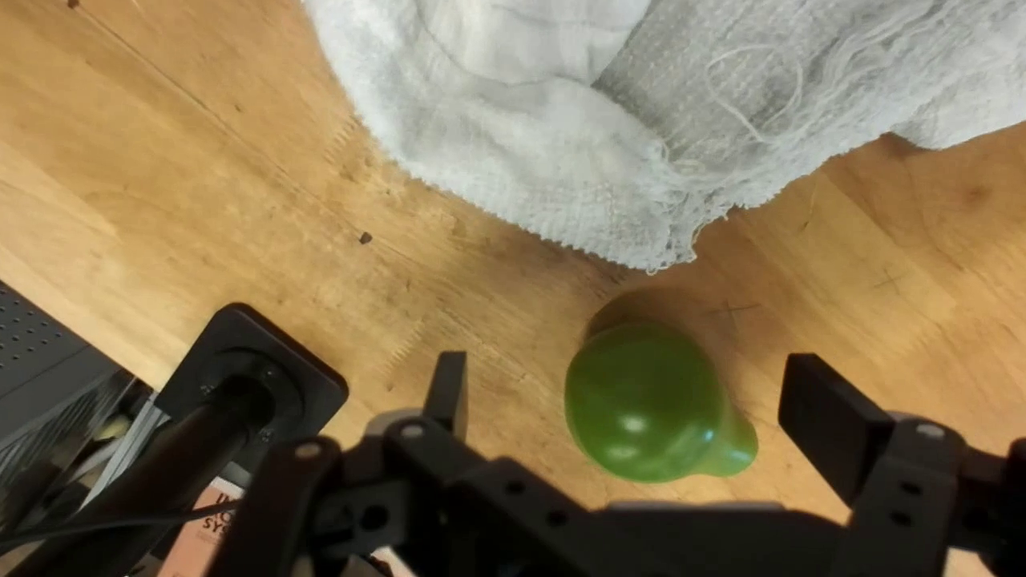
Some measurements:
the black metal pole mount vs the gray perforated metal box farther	The gray perforated metal box.
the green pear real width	6.2 cm.
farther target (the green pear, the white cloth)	The green pear.
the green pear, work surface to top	6.7 cm.
